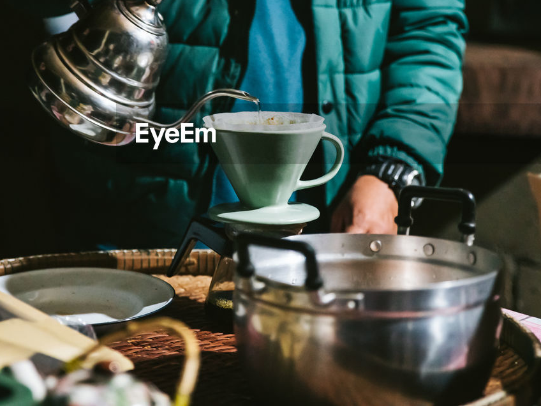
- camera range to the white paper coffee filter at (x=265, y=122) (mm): 1072
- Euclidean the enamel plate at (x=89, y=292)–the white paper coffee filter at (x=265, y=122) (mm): 244
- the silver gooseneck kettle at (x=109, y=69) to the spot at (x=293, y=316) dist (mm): 341
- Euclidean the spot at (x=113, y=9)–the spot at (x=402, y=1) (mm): 484
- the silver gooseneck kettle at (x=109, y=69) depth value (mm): 1039
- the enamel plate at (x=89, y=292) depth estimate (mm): 1095
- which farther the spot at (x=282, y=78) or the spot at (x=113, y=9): spot at (x=282, y=78)
